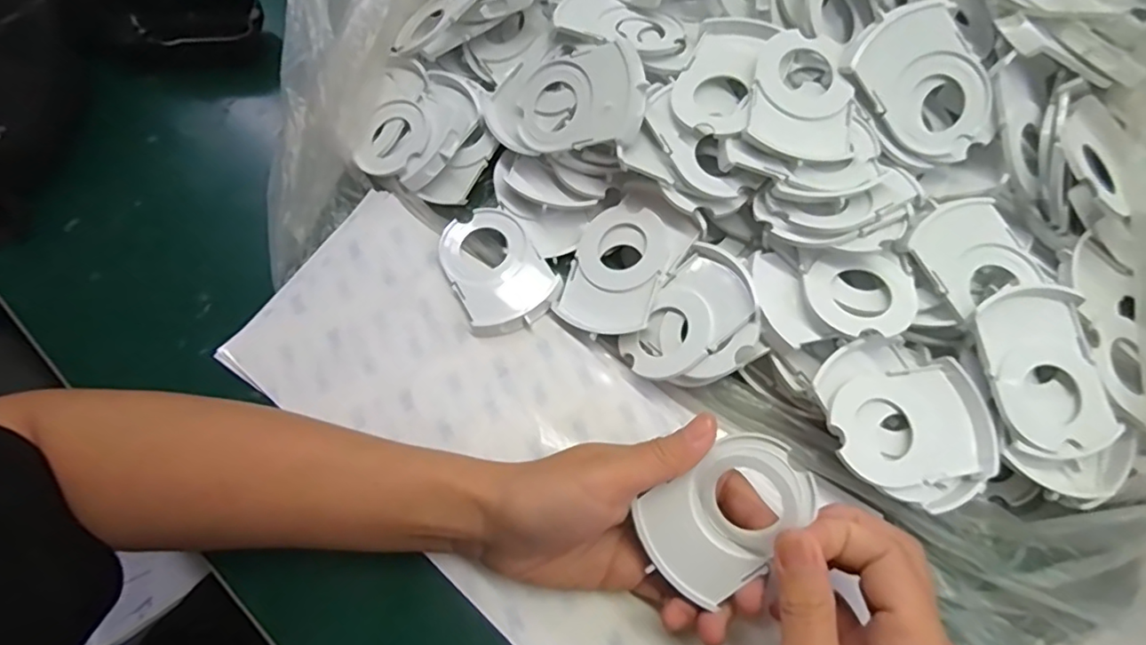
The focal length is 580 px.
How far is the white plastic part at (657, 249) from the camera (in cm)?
34.3
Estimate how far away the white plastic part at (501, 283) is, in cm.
35.3
